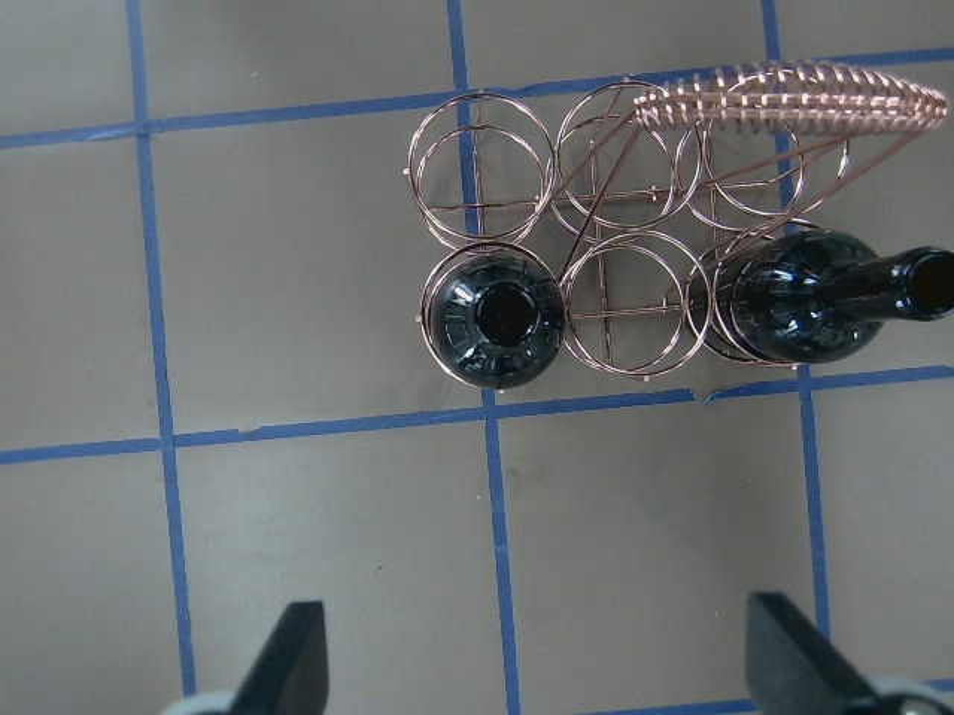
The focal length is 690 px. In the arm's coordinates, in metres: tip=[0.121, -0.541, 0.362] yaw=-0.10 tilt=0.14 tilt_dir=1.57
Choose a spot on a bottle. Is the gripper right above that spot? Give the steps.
Bottle: pixel (807, 297)
Spot straight below the gripper: (505, 458)
Error right in the image: about 0.149 m
Error up in the image: about 0.096 m
Image right, in the arm's axes = (cos(yaw), sin(yaw)) = (cos(-0.10), sin(-0.10)) = (0.995, -0.100)
Image up, in the arm's axes = (-sin(yaw), cos(yaw)) = (0.100, 0.995)
Move = error right * image right + error up * image up = 0.149 * (0.995, -0.100) + 0.096 * (0.100, 0.995) = (0.158, 0.081) m
Target = tip + move = (0.121, -0.541) + (0.158, 0.081) = (0.279, -0.460) m
Length of the move = sqrt(0.158^2 + 0.081^2) = 0.178 m
Lined up (within 0.02 m)? 0.178 >= 0.02, so no
